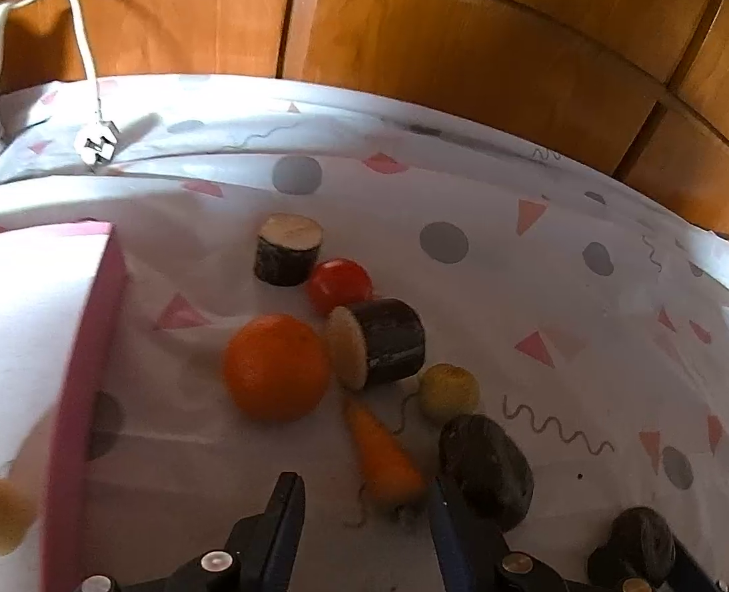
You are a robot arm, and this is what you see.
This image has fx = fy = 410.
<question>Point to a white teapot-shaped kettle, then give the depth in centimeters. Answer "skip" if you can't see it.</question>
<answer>skip</answer>
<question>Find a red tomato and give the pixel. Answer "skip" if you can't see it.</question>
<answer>(340, 284)</answer>
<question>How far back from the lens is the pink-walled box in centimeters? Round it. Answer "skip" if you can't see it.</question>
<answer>13 cm</answer>
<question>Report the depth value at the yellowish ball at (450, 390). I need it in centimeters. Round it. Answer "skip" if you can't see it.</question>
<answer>16 cm</answer>
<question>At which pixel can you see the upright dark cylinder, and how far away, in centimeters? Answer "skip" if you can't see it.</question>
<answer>(288, 250), 19 cm</answer>
